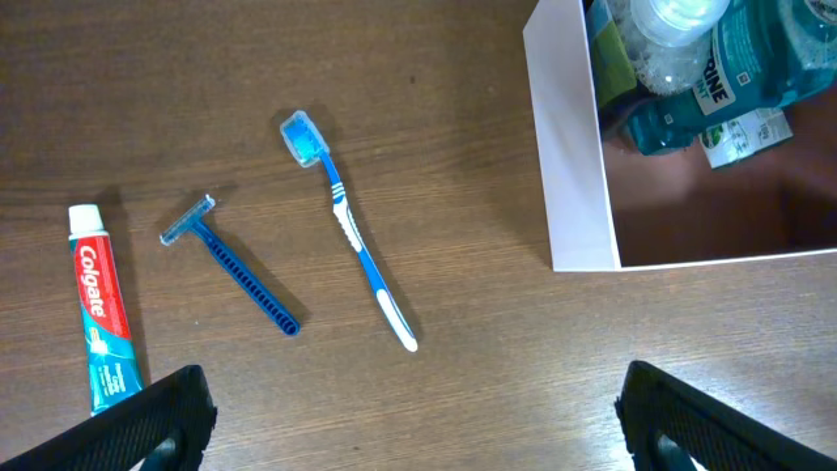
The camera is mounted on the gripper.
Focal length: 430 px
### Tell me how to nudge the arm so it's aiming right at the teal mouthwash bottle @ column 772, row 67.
right: 17.5 cm; up: 5.6 cm

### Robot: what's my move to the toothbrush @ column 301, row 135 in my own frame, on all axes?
left: 8.5 cm; up: 0.4 cm; forward: 23.2 cm

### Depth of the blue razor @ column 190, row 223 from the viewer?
29.5 cm

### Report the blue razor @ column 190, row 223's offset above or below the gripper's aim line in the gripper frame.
down: 4.9 cm

